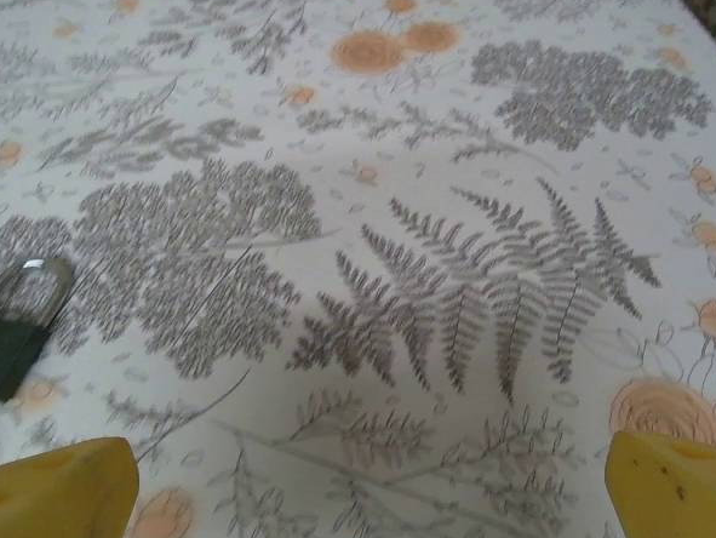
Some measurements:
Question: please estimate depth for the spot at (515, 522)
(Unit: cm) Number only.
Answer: 15.0

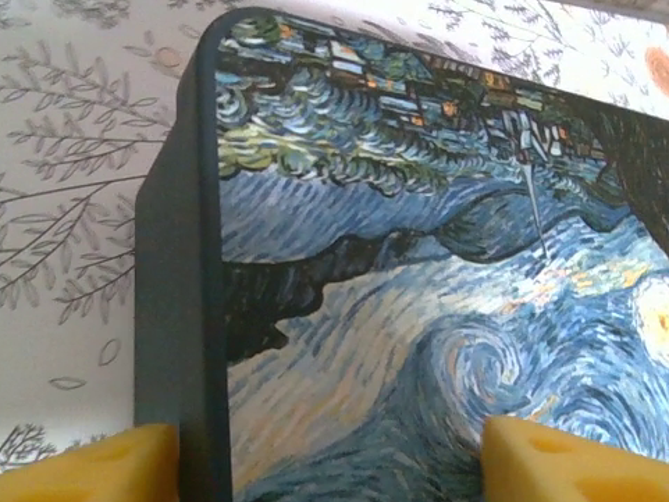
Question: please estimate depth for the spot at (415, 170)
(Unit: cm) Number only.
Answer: 10.4

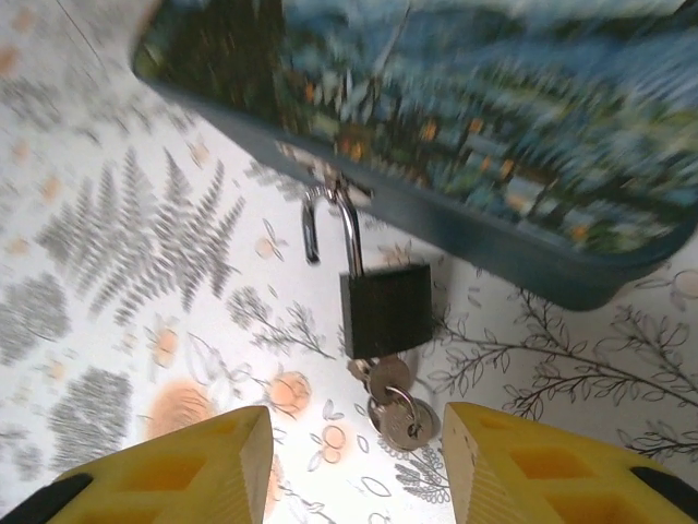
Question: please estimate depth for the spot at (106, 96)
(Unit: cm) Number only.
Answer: 27.7

